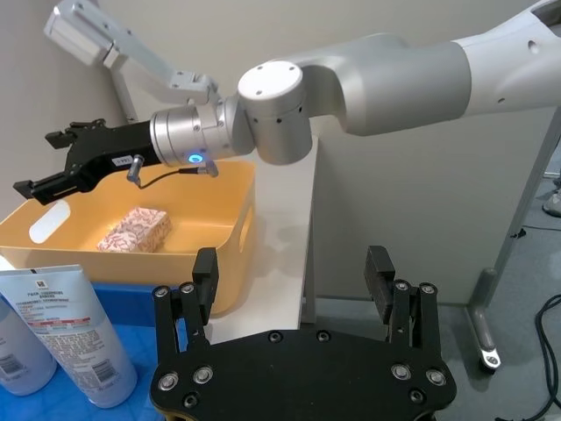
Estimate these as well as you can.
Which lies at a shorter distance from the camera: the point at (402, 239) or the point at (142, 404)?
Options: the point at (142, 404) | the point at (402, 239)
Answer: the point at (142, 404)
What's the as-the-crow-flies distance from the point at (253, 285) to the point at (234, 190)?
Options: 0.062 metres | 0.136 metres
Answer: 0.136 metres
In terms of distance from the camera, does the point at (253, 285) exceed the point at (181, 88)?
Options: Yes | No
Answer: Yes
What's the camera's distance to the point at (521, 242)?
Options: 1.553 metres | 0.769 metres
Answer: 1.553 metres
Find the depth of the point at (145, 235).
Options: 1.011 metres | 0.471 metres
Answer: 0.471 metres
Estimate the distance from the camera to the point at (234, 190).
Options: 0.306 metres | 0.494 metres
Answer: 0.494 metres
